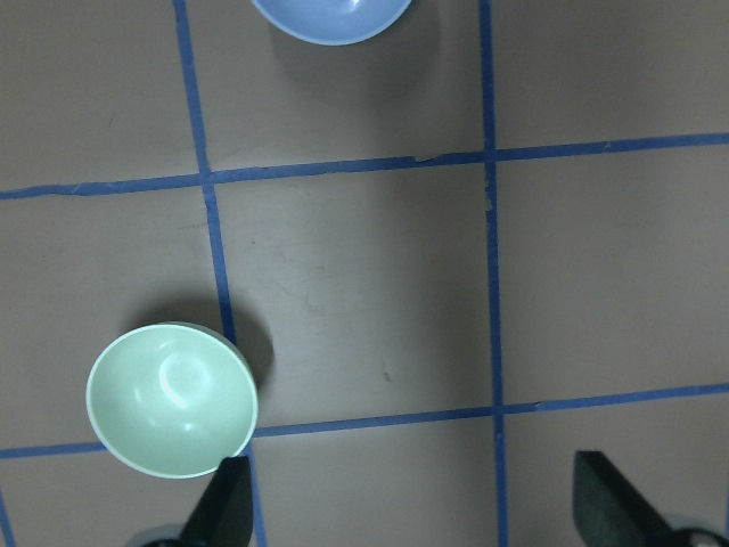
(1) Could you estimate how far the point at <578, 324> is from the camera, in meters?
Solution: around 0.489 meters
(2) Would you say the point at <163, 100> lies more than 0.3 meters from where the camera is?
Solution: yes
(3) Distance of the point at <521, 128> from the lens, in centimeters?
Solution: around 44.7 centimeters
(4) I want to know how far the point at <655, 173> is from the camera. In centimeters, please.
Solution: around 46.1 centimeters
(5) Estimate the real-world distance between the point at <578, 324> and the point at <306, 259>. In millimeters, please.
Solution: around 256 millimeters
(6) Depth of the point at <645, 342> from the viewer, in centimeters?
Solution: around 49.7 centimeters
